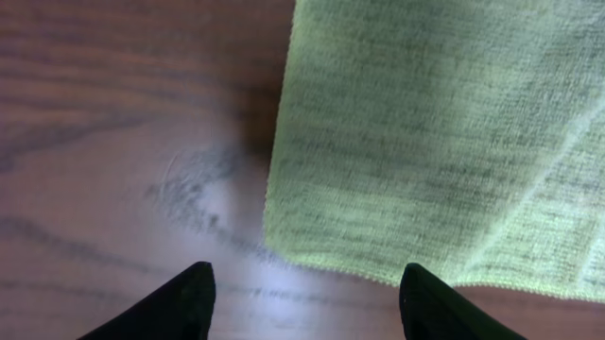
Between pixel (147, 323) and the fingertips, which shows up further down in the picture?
Pixel (147, 323).
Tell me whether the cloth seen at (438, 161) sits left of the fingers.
Nope.
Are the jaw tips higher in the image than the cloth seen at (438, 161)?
Nope.
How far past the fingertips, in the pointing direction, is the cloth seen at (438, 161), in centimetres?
5.0 cm.
